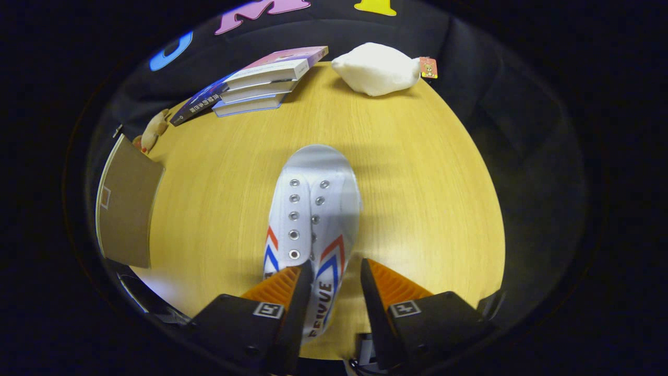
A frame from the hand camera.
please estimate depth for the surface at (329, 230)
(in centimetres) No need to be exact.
~14 cm.
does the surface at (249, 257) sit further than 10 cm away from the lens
Yes.
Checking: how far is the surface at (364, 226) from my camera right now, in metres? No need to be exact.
~0.18 m.
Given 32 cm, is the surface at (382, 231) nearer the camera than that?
Yes.
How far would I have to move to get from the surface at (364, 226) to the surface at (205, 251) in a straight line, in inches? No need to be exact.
~9 in.
